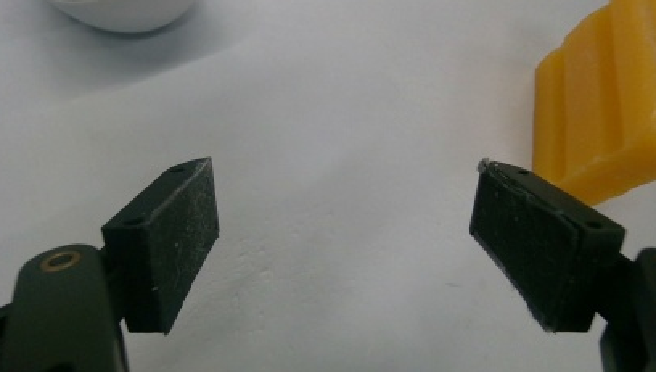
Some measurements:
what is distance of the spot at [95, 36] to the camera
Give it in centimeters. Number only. 19.4
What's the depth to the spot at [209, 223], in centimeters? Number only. 10.0
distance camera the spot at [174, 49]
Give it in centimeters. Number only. 19.9
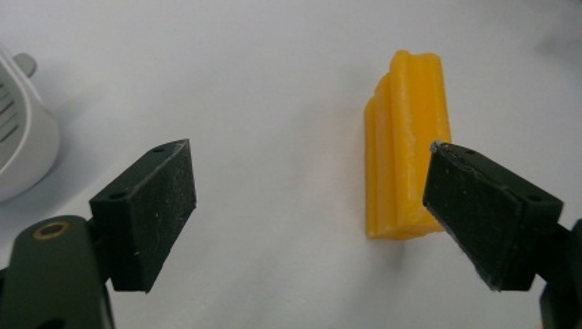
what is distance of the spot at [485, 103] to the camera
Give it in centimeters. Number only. 25.5
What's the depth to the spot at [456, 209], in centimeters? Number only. 8.6
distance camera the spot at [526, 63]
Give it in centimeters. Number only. 27.3
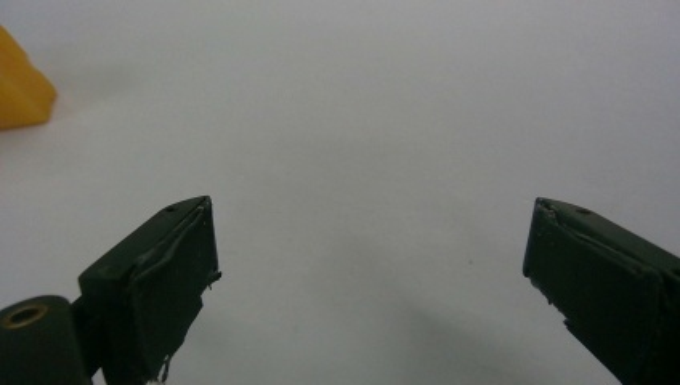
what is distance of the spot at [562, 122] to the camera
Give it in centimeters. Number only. 18.7
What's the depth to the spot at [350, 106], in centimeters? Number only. 19.7
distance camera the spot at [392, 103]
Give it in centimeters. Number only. 19.9
